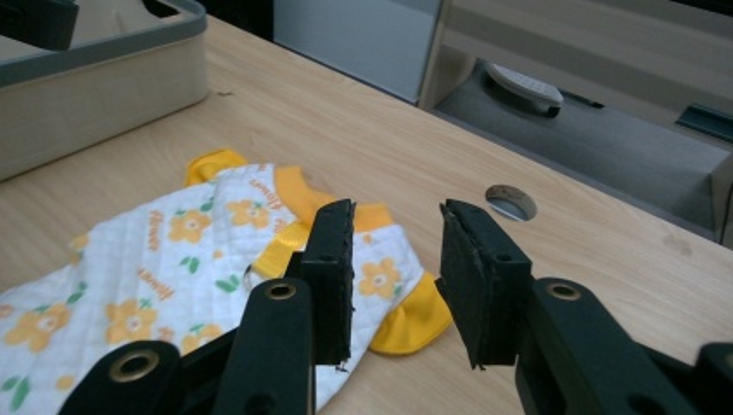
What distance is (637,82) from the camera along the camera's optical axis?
106.1 cm

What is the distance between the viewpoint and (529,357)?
0.070m

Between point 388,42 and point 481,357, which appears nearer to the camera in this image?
point 481,357

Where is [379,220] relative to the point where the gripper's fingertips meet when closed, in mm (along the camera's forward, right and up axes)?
(163, 1, -3)

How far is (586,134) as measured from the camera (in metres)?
1.562

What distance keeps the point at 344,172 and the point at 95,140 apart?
222 millimetres

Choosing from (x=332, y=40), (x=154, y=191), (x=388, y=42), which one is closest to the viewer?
(x=154, y=191)

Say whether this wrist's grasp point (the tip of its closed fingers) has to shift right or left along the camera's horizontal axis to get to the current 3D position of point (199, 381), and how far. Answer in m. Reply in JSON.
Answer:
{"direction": "left", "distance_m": 0.036}

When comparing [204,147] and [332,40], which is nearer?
[204,147]

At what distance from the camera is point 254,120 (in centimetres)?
39.4

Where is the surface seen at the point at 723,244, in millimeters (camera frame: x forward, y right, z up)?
(1198, 1146, -121)

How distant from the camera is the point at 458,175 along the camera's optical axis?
37.0cm

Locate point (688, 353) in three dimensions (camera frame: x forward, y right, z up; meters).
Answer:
(0.261, 0.226, -0.103)

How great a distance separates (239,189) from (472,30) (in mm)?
1171

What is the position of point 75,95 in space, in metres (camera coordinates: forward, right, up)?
(0.295, -0.230, 0.088)

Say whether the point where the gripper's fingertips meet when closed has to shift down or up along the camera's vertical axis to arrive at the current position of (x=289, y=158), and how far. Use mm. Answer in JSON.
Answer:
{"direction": "up", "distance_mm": 53}

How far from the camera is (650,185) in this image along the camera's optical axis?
1.364 m

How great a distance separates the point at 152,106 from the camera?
356mm

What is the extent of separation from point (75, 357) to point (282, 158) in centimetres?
21.7

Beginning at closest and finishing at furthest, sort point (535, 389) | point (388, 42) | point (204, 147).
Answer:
point (535, 389), point (204, 147), point (388, 42)

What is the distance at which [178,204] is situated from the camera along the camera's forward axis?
0.272 metres

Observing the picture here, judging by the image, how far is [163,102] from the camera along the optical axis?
0.363 meters

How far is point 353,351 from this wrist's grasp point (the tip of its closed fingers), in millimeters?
132

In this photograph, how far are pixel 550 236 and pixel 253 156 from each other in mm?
277

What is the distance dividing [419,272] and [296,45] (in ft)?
5.167

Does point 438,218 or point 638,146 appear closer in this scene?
point 438,218

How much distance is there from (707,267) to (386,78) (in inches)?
51.13
